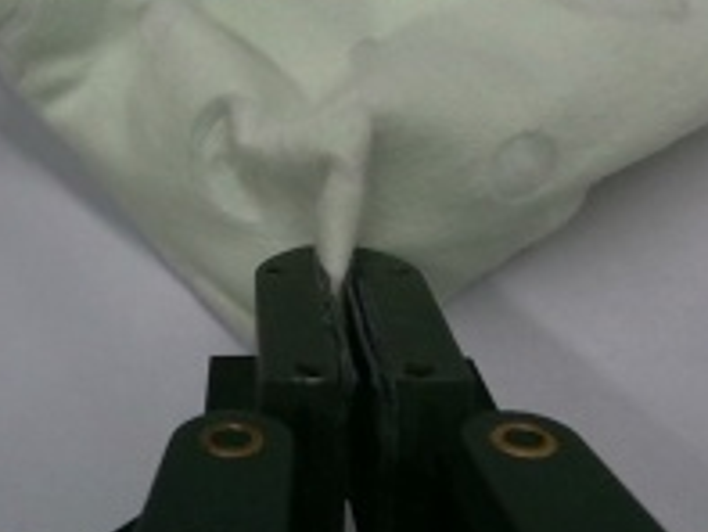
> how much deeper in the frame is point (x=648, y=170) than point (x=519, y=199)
0.023 meters.
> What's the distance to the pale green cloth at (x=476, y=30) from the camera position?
0.112 meters.
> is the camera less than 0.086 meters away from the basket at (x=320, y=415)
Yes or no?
I don't see any basket in this image.
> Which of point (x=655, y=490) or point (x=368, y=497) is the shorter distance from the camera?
Point (x=368, y=497).
